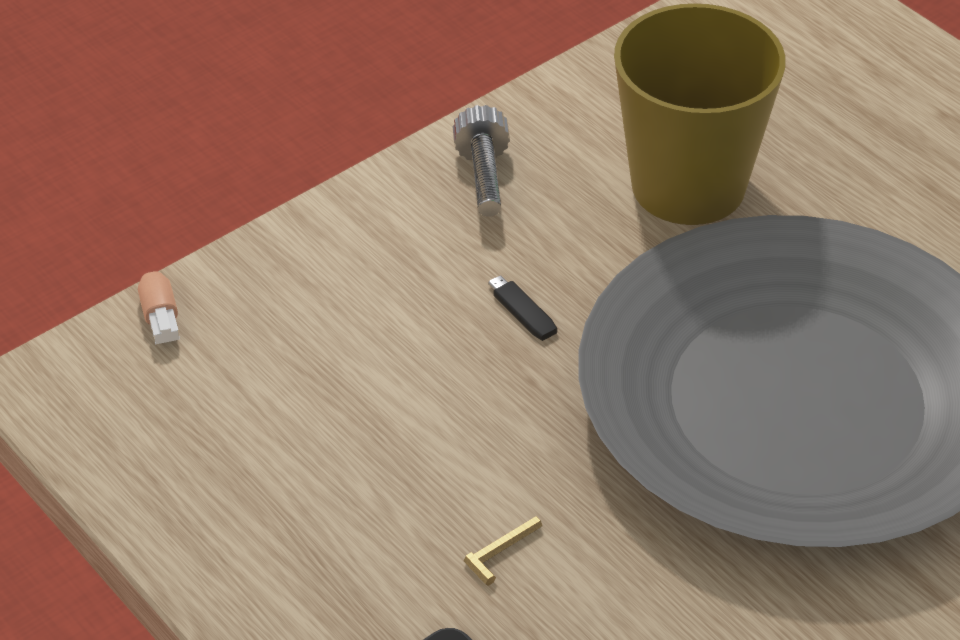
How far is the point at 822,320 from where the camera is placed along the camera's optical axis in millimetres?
1037

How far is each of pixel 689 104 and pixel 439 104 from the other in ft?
3.98

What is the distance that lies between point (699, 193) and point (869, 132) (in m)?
0.12

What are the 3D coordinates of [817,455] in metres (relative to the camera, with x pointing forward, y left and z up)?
(0.979, -0.152, -0.061)

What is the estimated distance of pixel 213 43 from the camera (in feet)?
7.81

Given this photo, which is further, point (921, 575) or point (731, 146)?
point (731, 146)

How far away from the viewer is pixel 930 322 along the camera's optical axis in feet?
3.36

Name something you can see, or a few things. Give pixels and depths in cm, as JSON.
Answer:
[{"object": "plate", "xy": [783, 379], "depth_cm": 101.1}, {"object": "hex key", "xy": [497, 548], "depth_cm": 94.3}]

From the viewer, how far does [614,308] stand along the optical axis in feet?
3.35

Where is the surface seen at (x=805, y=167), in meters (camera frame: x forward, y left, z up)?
(1.118, -0.168, 0.079)

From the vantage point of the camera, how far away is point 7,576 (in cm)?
187.8

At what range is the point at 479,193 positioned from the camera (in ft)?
3.54

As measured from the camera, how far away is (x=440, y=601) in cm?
92.9

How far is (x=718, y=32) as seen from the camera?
1080mm

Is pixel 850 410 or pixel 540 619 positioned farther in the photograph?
pixel 850 410

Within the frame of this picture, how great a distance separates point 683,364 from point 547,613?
0.15 meters

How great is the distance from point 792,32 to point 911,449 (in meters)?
0.30

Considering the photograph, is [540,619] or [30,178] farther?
[30,178]
